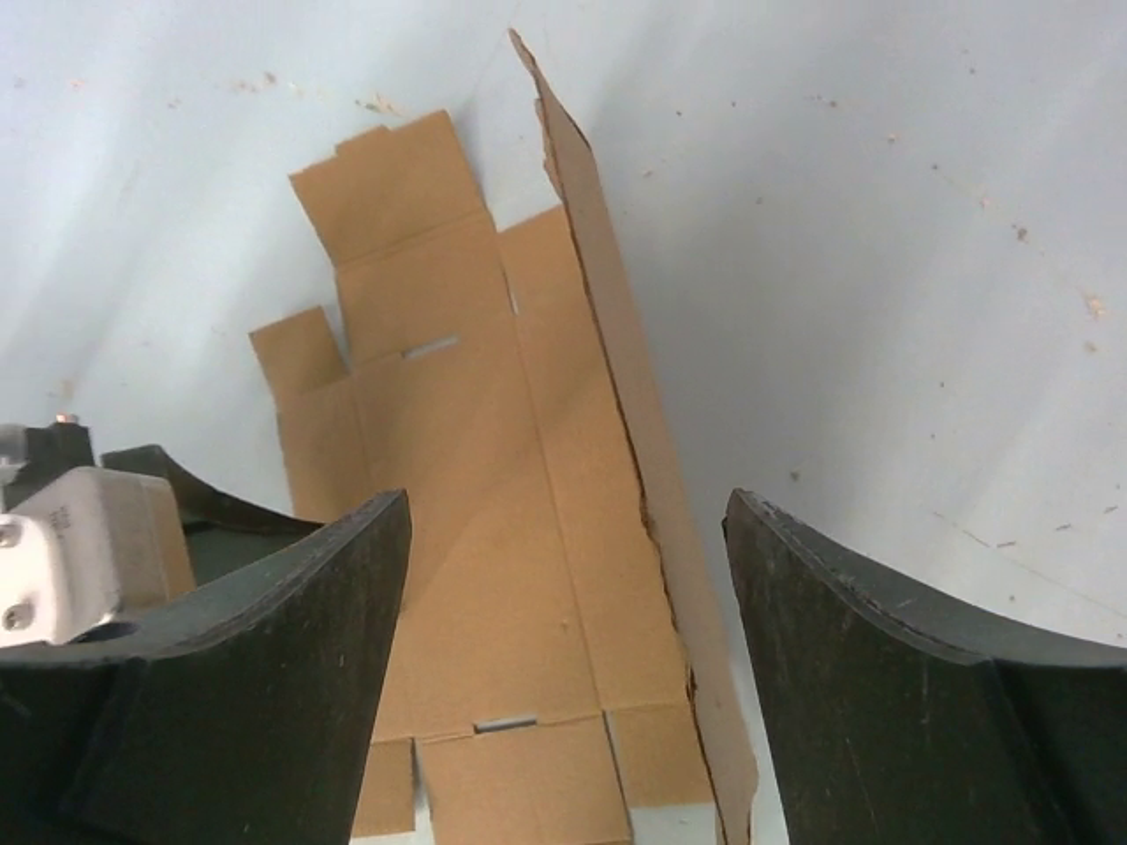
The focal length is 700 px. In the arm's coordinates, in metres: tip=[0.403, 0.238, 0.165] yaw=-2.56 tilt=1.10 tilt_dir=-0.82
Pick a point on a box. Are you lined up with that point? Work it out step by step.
Box: at (550, 708)
Where the gripper would land if lowered straight down: (688, 518)
Gap right in the picture ≈ -0.065 m
Gap up in the picture ≈ -0.082 m
Picture right, in the arm's axes = (cos(yaw), sin(yaw)) = (cos(-2.56), sin(-2.56)) = (-0.836, -0.549)
Picture up, in the arm's axes = (-sin(yaw), cos(yaw)) = (0.549, -0.836)
Move = gap right * picture right + gap up * picture up = -0.065 * (-0.836, -0.549) + (-0.082) * (0.549, -0.836) = (0.009, 0.104) m
New position = tip + move = (0.403, 0.238) + (0.009, 0.104) = (0.412, 0.342) m
Length of the move = sqrt(0.009^2 + 0.104^2) = 0.104 m
Lined up (within 0.02 m)? 0.104 >= 0.02, so no
